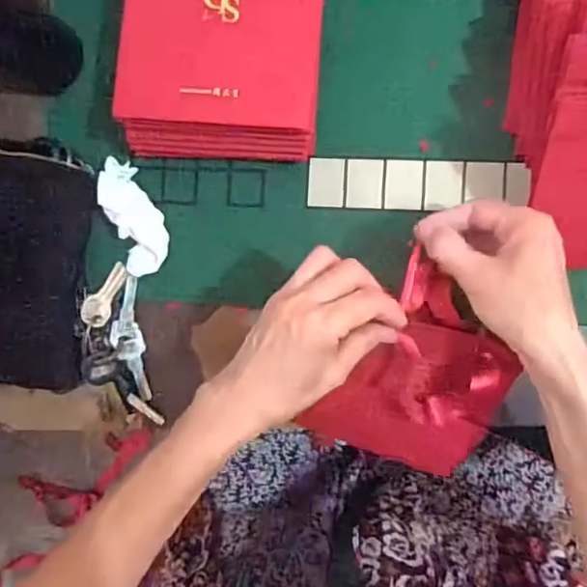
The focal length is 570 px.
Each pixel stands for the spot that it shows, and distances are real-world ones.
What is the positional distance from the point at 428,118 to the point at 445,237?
13.6 centimetres

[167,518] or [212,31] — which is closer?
[167,518]

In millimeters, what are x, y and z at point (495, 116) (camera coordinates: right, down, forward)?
(159, -139, 447)

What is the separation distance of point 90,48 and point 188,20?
13.2cm

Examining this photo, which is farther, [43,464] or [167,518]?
[43,464]

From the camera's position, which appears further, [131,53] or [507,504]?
[507,504]

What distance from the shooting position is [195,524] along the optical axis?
1.788 ft

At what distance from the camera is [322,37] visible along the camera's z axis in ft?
1.495

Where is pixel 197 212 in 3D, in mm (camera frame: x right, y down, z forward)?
(-81, -68, 478)

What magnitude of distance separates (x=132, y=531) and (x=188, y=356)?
166 mm

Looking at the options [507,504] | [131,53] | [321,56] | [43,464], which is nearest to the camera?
[131,53]

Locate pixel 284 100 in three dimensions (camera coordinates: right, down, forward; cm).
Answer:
(-0.7, -14.1, 41.7)

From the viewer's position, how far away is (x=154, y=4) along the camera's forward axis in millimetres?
400

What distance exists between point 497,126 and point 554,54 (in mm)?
71

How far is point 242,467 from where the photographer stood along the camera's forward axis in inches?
21.91

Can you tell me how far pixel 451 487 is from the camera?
0.534 m

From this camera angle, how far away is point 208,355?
480 millimetres

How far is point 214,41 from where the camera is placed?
16.01 inches

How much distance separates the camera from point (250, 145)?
1.415 ft

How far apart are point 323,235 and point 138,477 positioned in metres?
0.232

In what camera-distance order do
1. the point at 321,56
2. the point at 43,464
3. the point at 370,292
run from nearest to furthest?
the point at 370,292
the point at 321,56
the point at 43,464

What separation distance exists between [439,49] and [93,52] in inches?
11.46

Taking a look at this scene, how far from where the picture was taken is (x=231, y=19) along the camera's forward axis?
40.4cm
